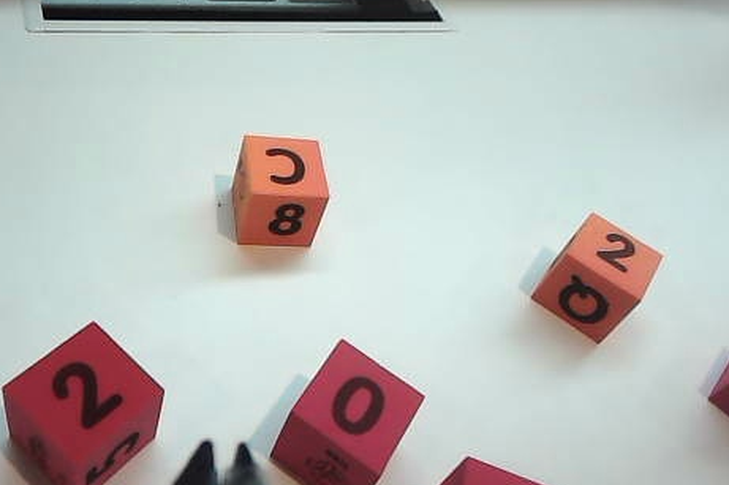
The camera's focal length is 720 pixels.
### Tearing strips off a print of this image starting at its top, which of the orange block located at (280, 185) or the red block located at (83, 406) is torn away first?
Options: the red block | the orange block
the orange block

### Which way would a fan aimed from the red block located at (83, 406) at the orange block located at (280, 185) push the air, left or right as seen by the camera?
Options: right | left
right

### If this shot were displayed unmirrored, unlike a selfie preview, is the red block located at (83, 406) on the right or left of the orange block located at (280, 185)?
Options: left | right
left

